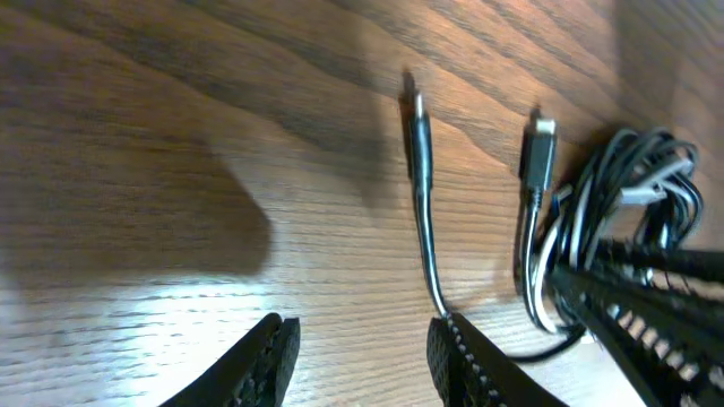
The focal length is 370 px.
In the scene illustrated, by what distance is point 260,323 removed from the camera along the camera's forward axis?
8.4cm

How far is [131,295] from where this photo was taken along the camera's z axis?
92mm

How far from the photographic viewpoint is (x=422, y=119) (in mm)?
116

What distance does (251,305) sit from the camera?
0.359 feet

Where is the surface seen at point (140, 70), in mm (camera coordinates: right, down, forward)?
(-48, -28, 78)

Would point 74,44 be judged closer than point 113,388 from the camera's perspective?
Yes

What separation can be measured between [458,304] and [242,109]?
120 millimetres

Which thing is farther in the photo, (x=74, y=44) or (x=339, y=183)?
(x=339, y=183)

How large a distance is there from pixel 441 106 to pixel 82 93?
3.75 inches

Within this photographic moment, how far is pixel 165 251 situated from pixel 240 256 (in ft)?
0.06

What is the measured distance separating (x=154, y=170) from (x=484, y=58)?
105 millimetres

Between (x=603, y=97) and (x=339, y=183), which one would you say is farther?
(x=603, y=97)

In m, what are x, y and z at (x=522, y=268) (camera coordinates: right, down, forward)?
(0.073, 0.030, 0.170)

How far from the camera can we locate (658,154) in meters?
0.17

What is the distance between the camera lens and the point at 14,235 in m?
0.08

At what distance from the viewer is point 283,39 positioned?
0.09m

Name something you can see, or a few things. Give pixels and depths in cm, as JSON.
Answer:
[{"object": "table", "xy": [148, 147], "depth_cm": 8.3}]

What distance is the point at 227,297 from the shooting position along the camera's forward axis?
0.344 ft
